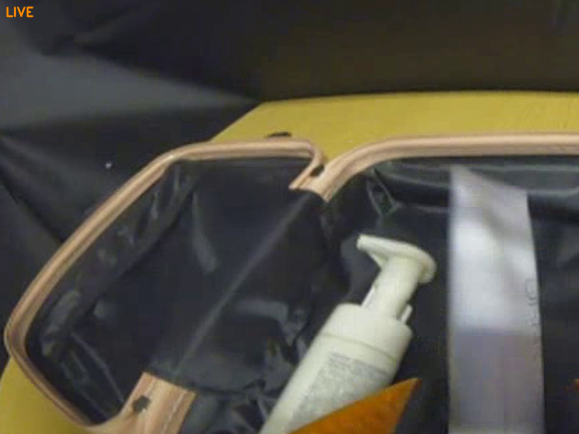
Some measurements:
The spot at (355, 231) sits 261 millimeters from the camera.
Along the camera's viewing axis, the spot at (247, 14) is 439 millimeters out.
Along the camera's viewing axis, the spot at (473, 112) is 362 millimeters out.
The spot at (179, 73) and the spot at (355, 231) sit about 525 millimeters from each other.
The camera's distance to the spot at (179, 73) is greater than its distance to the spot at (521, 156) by 406 millimeters.
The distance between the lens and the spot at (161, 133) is 680 millimeters.
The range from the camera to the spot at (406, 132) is 384 millimeters.
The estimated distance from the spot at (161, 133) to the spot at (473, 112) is 533 millimeters.
